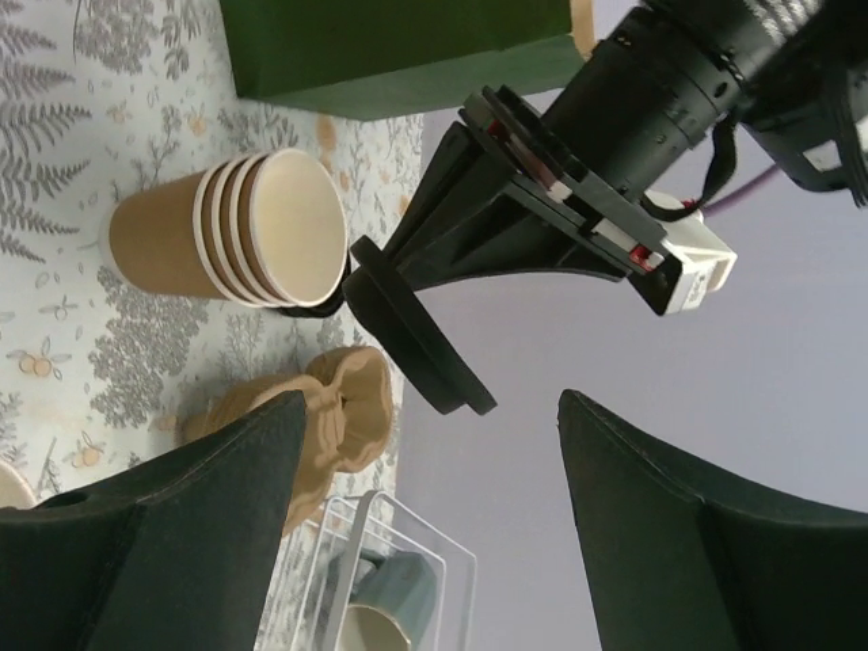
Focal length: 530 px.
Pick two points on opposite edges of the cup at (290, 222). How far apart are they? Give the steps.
Real size ≈ 8.4 cm
Opposite edges: (279, 151), (305, 307)
Apparent size = sqrt((305 - 279)^2 + (307 - 151)^2) = 158 px
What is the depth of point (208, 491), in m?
0.087
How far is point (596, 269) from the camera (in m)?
0.256
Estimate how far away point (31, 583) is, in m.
0.053
